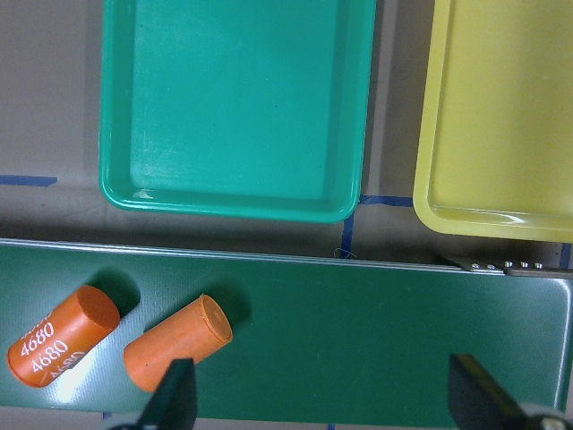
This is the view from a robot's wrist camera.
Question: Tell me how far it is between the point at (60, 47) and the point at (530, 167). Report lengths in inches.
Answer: Taking depth into account, the point at (60, 47) and the point at (530, 167) are 19.2 inches apart.

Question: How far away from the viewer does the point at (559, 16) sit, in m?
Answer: Measured from the camera, the point at (559, 16) is 0.413 metres away.

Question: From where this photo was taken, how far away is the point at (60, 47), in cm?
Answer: The camera sees the point at (60, 47) at a depth of 40.7 centimetres.

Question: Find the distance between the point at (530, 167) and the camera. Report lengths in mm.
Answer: From the lens, the point at (530, 167) is about 430 millimetres away.

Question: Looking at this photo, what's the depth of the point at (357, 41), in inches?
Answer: The point at (357, 41) sits 15.6 inches from the camera.

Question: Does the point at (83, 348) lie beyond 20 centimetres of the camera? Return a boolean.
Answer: True

